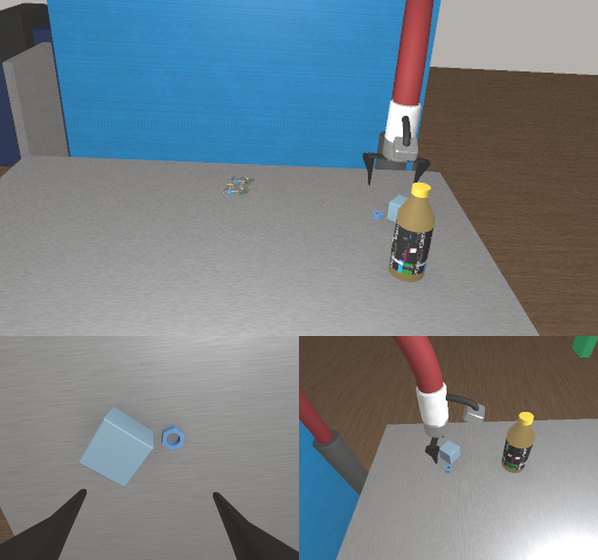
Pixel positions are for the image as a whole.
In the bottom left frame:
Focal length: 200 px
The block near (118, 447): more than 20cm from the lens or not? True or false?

False

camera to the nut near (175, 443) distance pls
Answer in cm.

18.4cm

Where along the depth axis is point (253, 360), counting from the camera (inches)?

6.4in

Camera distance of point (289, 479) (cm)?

20.6cm

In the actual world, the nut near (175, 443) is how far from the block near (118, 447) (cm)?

6.2cm

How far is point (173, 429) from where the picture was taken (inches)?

6.9in

